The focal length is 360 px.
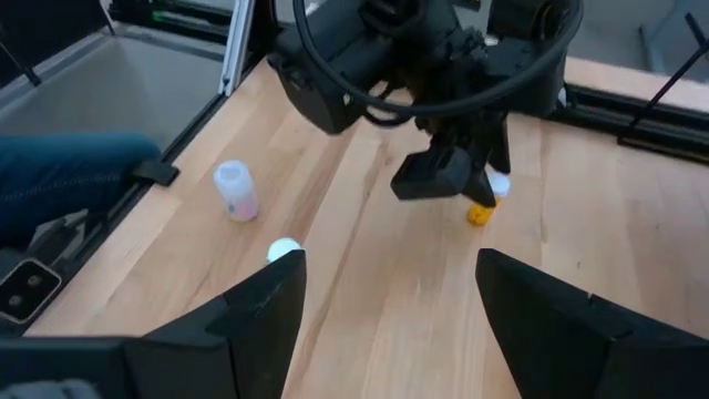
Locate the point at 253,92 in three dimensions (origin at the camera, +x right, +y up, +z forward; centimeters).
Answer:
(-14.4, 15.2, 49.9)

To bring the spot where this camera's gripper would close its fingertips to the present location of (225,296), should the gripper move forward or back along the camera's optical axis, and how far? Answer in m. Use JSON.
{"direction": "back", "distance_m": 0.036}

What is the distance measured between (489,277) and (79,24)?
2.630 metres

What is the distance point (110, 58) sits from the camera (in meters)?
1.995

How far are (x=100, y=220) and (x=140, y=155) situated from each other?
0.098m

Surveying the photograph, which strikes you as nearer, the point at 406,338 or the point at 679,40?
the point at 406,338

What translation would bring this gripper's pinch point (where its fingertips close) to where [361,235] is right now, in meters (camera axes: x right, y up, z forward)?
(-0.005, -0.016, 0.259)

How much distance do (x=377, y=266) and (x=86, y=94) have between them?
2090 millimetres

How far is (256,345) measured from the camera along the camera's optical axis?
0.068 metres

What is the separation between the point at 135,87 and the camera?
185.0cm

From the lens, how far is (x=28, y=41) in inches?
69.30

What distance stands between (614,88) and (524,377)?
0.612 metres

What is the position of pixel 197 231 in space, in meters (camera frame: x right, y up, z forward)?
(-0.160, -0.030, 0.361)

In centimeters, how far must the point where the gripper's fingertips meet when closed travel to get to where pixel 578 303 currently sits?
5.2

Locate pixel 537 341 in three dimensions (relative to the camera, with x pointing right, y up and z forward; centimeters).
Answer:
(3.9, -3.0, 7.6)

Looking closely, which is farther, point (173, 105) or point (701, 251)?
point (173, 105)

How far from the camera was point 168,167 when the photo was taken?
399 millimetres

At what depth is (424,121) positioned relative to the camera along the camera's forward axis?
11.35 inches

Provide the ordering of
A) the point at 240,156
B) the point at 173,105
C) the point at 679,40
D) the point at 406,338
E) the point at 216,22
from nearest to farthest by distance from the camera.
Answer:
the point at 406,338, the point at 240,156, the point at 216,22, the point at 173,105, the point at 679,40

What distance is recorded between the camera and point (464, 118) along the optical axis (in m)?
0.272

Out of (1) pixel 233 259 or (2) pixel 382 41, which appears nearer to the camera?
(2) pixel 382 41

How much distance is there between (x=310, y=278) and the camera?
336 millimetres

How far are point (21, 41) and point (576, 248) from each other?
2.455 m

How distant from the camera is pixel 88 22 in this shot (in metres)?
2.001

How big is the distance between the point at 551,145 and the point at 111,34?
2.587 meters

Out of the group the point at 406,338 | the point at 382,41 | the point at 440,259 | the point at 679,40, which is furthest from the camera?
the point at 679,40

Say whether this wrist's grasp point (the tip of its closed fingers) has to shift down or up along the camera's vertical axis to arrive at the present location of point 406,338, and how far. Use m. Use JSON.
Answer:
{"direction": "down", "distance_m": 0.100}
